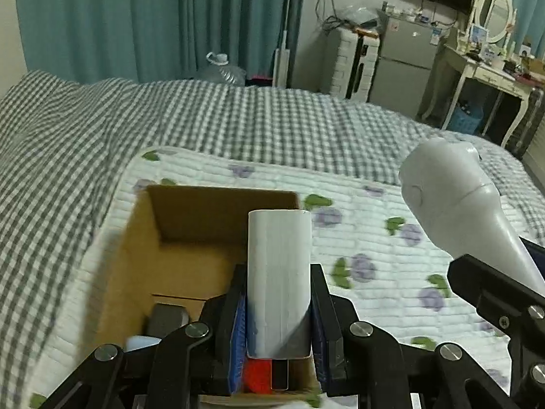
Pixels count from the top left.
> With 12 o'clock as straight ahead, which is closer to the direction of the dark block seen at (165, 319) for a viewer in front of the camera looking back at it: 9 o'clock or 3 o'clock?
3 o'clock
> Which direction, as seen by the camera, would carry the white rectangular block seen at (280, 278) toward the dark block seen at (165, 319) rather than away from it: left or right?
Left
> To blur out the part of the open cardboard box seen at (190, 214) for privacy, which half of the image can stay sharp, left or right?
Right
